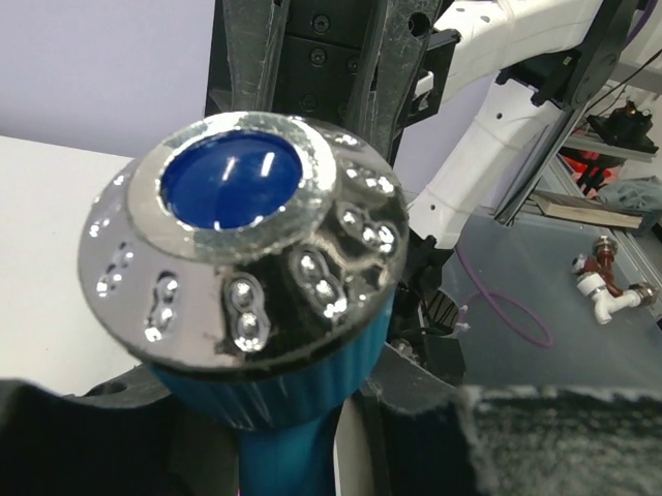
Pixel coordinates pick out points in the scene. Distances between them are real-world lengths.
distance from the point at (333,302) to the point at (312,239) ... 9 mm
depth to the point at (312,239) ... 60 mm
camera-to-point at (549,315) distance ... 719 mm
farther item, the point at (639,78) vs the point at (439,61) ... The point at (639,78)
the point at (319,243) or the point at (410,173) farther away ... The point at (410,173)
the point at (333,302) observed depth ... 58 mm
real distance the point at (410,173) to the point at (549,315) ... 346 mm
